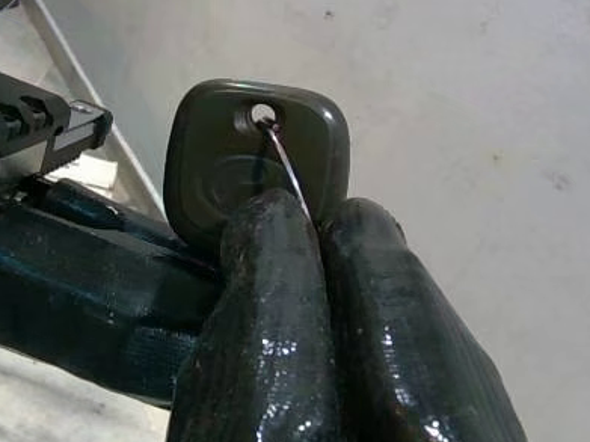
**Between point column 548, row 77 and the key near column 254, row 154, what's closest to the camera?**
The key near column 254, row 154 is closer to the camera.

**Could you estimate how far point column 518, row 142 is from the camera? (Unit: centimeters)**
I'd estimate 69.2 centimeters.

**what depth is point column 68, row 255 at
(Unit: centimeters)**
It's 11.3 centimeters away.

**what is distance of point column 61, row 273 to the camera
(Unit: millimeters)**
Point column 61, row 273 sits about 111 millimeters away.

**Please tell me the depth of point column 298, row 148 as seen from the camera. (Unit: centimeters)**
It's 11.6 centimeters away.

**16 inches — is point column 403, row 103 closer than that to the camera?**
No

